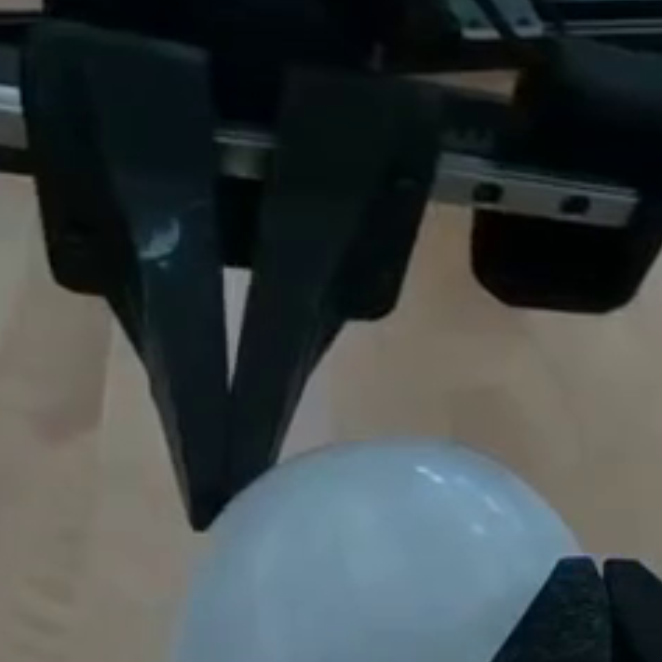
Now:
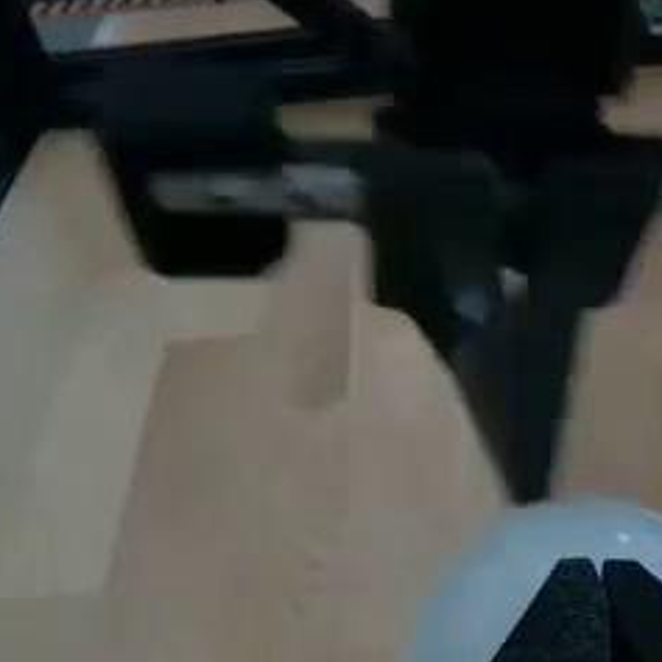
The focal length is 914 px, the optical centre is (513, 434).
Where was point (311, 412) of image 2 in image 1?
[53, 442]
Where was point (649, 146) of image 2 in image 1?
moved
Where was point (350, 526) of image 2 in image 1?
[87, 578]
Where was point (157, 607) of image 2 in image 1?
out of view
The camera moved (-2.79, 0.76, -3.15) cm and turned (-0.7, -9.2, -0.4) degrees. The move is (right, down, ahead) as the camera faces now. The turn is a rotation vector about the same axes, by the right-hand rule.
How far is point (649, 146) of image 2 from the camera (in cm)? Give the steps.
In image 1: it moved, so can't triangulate
Depth by eye ≈ 23.2 cm
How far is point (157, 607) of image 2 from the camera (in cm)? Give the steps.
In image 1: out of view, so can't triangulate
Depth by eye ≈ 32.1 cm
